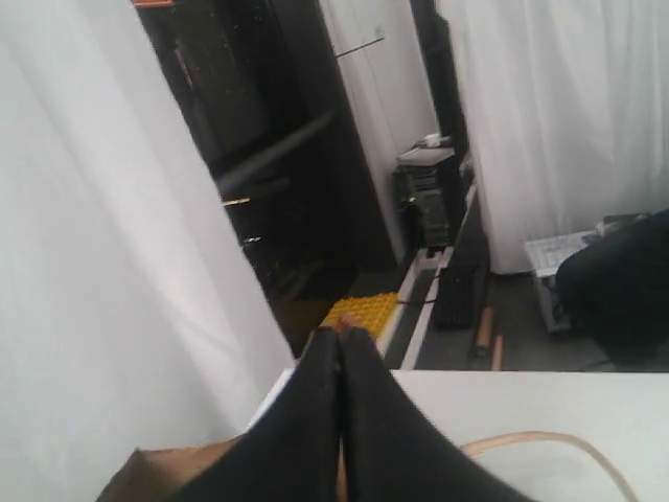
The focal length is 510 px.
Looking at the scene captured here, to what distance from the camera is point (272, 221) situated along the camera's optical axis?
2.759m

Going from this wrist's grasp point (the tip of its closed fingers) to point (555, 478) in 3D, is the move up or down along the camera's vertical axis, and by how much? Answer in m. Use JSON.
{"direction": "down", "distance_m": 0.211}

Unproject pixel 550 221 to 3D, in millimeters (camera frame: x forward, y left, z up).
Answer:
(2034, -854, 26)

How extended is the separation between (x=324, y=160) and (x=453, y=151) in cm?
63.5

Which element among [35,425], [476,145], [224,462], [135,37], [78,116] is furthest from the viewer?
[476,145]

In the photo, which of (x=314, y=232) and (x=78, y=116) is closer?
(x=78, y=116)

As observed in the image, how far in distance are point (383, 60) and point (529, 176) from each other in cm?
103.3

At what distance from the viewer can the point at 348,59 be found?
2268 millimetres

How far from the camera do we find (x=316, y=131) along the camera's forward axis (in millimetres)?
2096

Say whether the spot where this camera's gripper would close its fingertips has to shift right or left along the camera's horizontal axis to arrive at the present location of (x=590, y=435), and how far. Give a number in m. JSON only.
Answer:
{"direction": "right", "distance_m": 0.262}

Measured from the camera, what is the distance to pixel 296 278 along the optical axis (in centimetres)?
273.5

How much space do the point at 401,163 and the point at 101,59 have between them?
192.4 centimetres

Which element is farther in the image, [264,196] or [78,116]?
[264,196]

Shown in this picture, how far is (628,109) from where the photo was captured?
1752mm

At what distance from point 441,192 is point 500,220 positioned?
374 mm

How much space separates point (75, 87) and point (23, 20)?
0.086m

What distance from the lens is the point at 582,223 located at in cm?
197.1

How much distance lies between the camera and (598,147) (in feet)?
6.074

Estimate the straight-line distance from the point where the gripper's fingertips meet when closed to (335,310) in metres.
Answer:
2.167

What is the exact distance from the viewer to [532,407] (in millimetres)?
591

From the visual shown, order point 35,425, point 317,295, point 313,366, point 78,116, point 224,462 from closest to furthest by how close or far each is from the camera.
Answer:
point 224,462
point 313,366
point 35,425
point 78,116
point 317,295

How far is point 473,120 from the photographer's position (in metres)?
2.042

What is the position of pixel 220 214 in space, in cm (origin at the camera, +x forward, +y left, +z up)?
(82.4, 18.1, 2.1)

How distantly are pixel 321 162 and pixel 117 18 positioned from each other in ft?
5.687

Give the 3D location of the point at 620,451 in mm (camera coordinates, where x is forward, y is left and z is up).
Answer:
(506, -280, -218)

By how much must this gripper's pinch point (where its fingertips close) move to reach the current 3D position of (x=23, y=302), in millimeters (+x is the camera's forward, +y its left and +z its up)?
(424, 326, -47)

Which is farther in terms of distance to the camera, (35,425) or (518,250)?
(518,250)
